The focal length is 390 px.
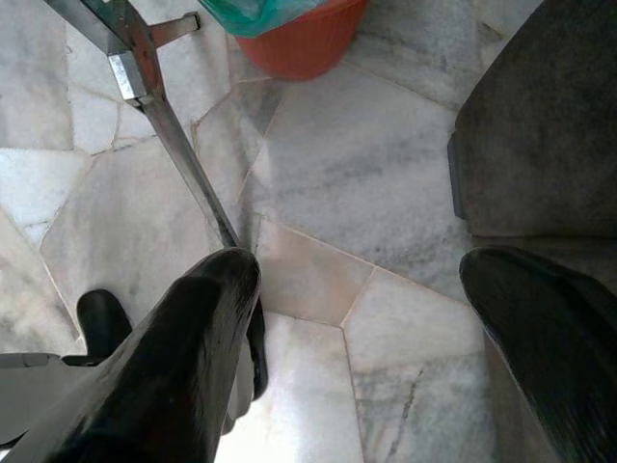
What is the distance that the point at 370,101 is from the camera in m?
0.649

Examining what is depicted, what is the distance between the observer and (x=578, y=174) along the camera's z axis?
290mm

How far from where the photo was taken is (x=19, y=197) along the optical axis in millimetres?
653

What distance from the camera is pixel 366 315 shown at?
0.642 meters

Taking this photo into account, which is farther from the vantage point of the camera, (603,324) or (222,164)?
(222,164)

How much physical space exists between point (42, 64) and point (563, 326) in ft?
2.692

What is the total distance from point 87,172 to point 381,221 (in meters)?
0.496

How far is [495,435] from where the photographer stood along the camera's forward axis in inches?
24.86

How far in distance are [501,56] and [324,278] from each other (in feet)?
1.299

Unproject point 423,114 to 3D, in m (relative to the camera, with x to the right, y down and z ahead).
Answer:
(0.190, -0.187, 0.645)

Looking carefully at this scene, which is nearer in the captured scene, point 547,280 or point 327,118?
point 547,280

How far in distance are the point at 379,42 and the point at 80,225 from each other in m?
0.583

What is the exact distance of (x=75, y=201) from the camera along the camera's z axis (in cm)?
65.1

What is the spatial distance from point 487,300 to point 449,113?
619 millimetres

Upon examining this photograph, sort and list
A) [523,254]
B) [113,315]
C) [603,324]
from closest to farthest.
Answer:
[603,324], [523,254], [113,315]

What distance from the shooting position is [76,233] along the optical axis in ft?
2.134

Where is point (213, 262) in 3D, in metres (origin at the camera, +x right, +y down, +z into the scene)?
(-0.021, 0.008, 0.087)

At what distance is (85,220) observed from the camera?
0.650 meters

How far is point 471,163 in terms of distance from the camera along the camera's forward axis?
19.40 inches

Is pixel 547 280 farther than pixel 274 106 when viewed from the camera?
No

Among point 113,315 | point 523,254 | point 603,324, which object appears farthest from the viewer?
point 113,315

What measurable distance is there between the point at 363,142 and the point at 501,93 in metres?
0.272

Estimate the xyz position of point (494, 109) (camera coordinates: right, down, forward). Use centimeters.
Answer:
(19.8, -12.6, 41.6)
